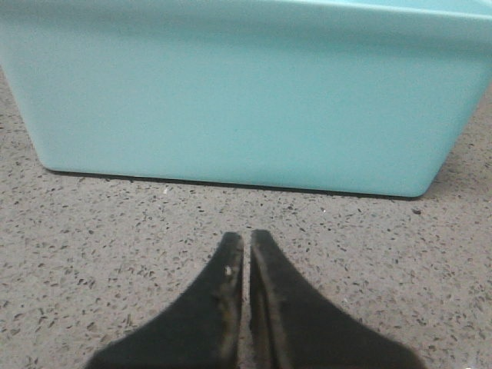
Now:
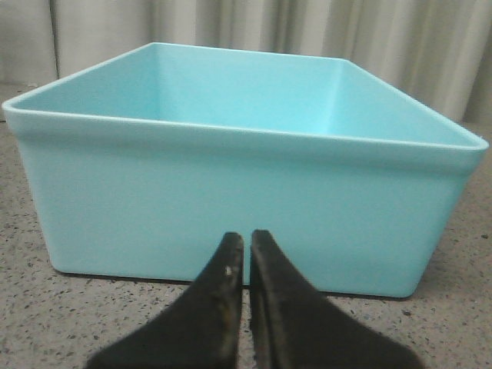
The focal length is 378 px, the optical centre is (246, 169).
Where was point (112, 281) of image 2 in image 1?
[107, 180]
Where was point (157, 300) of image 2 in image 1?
[155, 198]
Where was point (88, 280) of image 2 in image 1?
[80, 179]
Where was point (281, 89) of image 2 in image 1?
out of view
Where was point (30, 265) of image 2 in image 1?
[18, 164]
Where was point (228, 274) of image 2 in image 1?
on the gripper
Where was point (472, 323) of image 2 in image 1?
[485, 221]
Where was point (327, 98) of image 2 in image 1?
out of view
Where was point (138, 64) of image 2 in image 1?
out of view
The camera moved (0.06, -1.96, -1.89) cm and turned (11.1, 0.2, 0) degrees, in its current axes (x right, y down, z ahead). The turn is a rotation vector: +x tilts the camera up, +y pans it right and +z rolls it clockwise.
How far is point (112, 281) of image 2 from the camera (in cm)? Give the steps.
In image 1: (107, 180)
Lens distortion: small
Without the rotation = (107, 180) rotated by (-11.1, -0.2, 0) degrees = (102, 255)
Parallax in y = 255 - 281 = -26 px
Pixels from centre = 255 - 169 = 86 px
Depth = (focal length · move down - pixels from centre · move ahead) / parallax = (378 · (-1.96) - 86 · (-1.89)) / (-26) = (-740.88 - (-162.54)) / (-26) = -578.34 / (-26) = 22.2 cm
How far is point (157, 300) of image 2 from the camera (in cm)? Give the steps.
In image 1: (155, 198)
Lens distortion: small
Without the rotation = (155, 198) rotated by (-11.1, -0.2, 0) degrees = (150, 274)
Parallax in y = 274 - 300 = -26 px
Pixels from centre = 274 - 169 = 105 px
Depth = (focal length · move down - pixels from centre · move ahead) / parallax = (378 · (-1.96) - 105 · (-1.89)) / (-26) = (-740.88 - (-198.45)) / (-26) = -542.43 / (-26) = 20.9 cm
